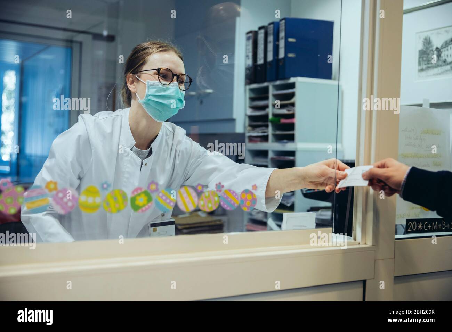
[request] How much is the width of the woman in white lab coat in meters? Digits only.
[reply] 0.45
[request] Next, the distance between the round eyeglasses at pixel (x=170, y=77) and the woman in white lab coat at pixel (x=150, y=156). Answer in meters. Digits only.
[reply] 0.19
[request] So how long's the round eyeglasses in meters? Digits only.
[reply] 0.13
